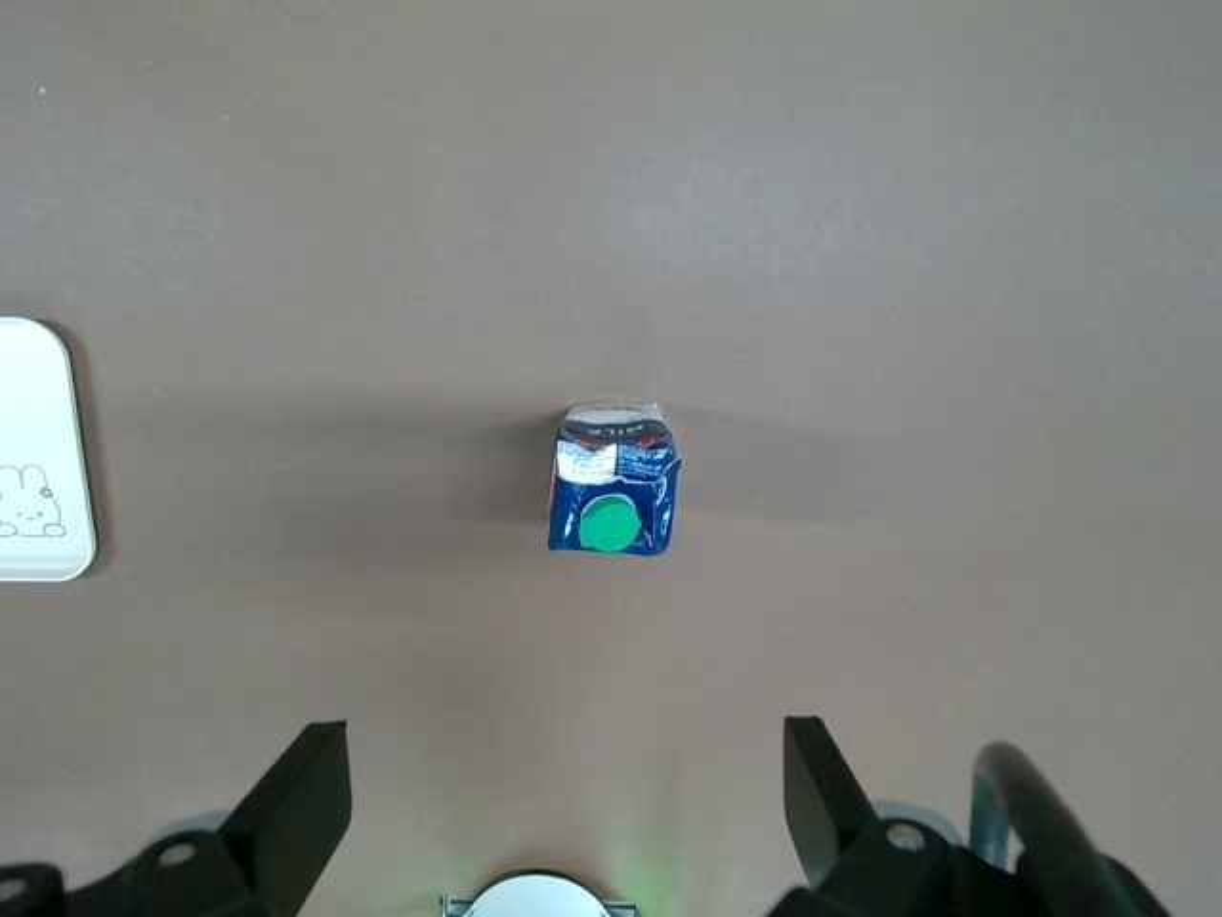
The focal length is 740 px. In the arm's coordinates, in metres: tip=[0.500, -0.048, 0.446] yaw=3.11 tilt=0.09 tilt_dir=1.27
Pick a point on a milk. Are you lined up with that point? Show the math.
Milk: at (611, 501)
Spot straight below the gripper: (602, 478)
Gap right in the image ≈ 0.004 m
Gap up in the image ≈ -0.014 m
Image right, in the arm's axes = (cos(yaw), sin(yaw)) = (cos(3.11), sin(3.11)) = (-1.000, 0.032)
Image up, in the arm's axes = (-sin(yaw), cos(yaw)) = (-0.032, -1.000)
Move = gap right * image right + gap up * image up = 0.004 * (-1.000, 0.032) + (-0.014) * (-0.032, -1.000) = (-0.004, 0.014) m
Goal = tip + move = (0.500, -0.048) + (-0.004, 0.014) = (0.496, -0.034) m
Distance to move = sqrt((-0.004)^2 + 0.014^2) = 0.015 m
Lined up (within 0.02 m)? 0.015 < 0.02, so yes
